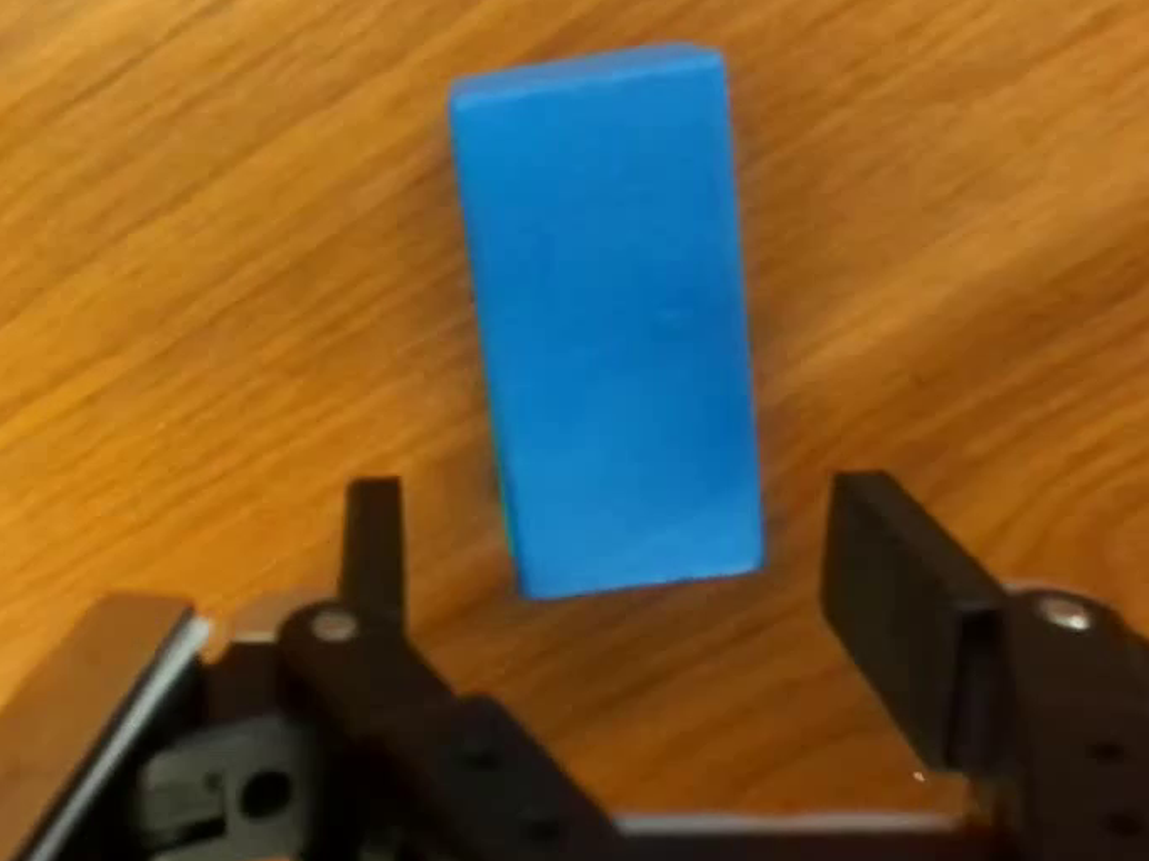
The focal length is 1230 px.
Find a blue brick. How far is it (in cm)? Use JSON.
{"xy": [618, 325], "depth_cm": 15.2}
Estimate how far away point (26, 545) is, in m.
0.195
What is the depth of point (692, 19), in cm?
16.2
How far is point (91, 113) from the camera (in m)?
0.172
